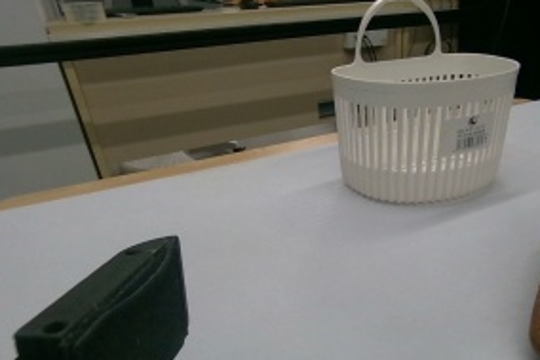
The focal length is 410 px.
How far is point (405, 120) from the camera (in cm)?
31.1
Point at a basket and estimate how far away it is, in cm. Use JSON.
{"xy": [421, 107], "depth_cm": 30.2}
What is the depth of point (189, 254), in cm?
30.1
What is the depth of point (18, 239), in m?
0.33
